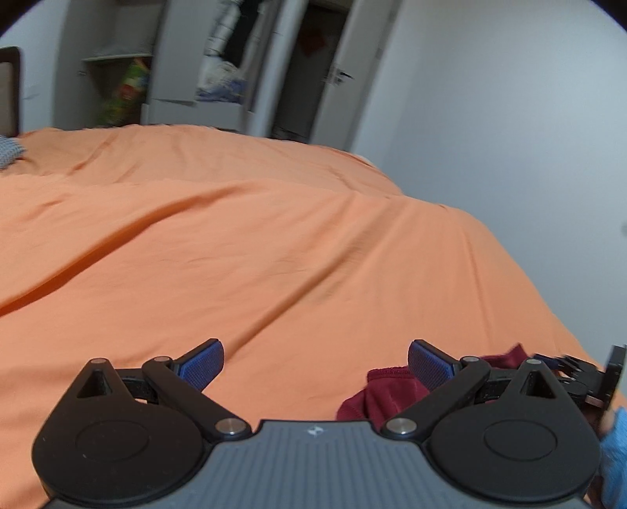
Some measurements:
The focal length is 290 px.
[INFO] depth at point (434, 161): 2.2 m
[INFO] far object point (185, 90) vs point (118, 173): Point (185, 90)
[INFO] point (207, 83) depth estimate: 2.1 m
